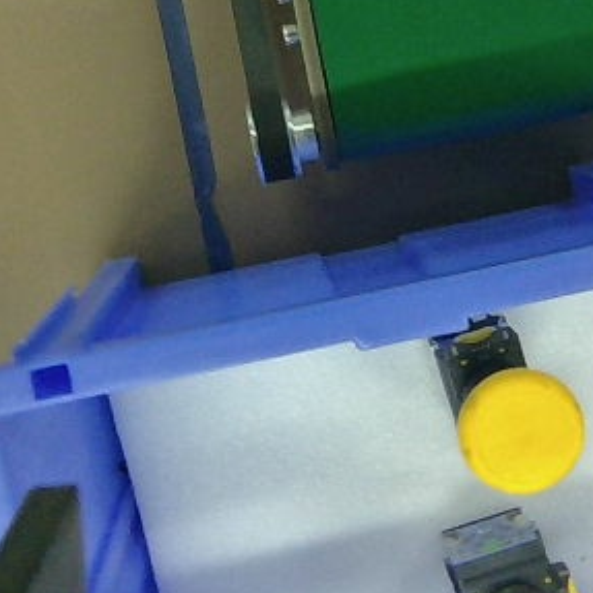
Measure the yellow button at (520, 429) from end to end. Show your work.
Physical span ~ 4.3 cm
Opposite edges: (493, 374), (549, 487)
Span in the image = sqrt((549 - 493)**2 + (487 - 374)**2) = 126 px
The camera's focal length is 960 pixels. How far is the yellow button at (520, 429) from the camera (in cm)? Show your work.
Depth = focal length * physical span / span in the image = 960 * 4.3 / 126 = 32.8 cm
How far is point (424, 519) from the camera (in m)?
0.388
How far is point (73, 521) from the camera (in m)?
0.139
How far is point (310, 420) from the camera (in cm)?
38.5
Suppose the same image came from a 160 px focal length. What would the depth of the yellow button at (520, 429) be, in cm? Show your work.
Depth = focal length * physical span / span in the image = 160 * 4.3 / 126 = 5.5 cm
